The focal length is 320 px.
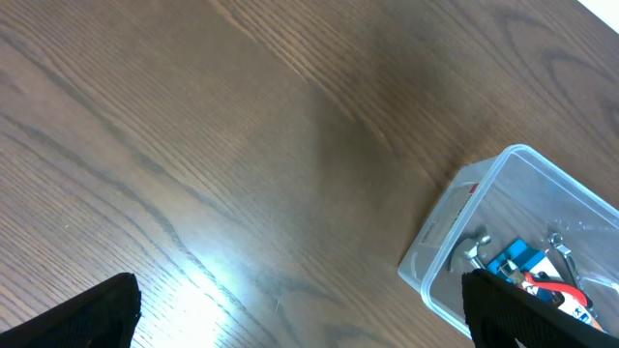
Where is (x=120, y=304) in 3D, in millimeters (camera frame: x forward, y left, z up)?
(82, 50, -34)

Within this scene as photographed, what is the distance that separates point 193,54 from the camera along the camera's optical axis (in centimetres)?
38.2

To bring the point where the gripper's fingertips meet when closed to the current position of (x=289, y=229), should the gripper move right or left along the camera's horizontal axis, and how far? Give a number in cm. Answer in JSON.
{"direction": "left", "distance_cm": 2.5}

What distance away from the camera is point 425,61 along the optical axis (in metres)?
0.413

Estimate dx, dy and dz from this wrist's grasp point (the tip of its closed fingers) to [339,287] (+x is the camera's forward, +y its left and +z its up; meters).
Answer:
(0.275, -0.034, -0.100)

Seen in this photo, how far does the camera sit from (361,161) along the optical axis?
1.277 feet

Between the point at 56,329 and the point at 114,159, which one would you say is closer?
the point at 56,329

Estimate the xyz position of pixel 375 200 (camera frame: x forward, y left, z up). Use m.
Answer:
(0.386, -0.078, -0.032)

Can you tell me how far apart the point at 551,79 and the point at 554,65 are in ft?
0.072

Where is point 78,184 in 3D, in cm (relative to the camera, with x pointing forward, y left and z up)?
(35.3, 26.4, -1.1)

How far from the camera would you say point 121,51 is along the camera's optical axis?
373 mm

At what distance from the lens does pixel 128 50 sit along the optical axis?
1.226 feet

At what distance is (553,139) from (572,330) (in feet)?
1.507

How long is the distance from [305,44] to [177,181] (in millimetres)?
229

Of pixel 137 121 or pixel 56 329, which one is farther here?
pixel 137 121

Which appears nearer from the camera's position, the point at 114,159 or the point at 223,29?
the point at 114,159

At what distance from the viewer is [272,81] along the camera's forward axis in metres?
0.388

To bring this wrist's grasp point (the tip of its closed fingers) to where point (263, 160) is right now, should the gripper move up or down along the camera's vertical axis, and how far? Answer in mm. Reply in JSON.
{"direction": "up", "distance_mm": 50}

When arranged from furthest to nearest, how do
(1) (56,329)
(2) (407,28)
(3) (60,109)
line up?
(2) (407,28) → (3) (60,109) → (1) (56,329)

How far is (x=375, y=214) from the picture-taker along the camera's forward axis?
384 mm

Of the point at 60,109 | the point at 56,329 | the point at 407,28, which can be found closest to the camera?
the point at 56,329

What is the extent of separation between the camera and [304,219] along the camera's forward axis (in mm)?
375

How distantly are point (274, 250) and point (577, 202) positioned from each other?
33.3 centimetres

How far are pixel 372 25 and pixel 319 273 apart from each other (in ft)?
1.057

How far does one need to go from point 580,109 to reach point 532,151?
212mm

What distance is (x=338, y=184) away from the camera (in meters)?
0.384

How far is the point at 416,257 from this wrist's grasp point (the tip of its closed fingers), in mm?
273
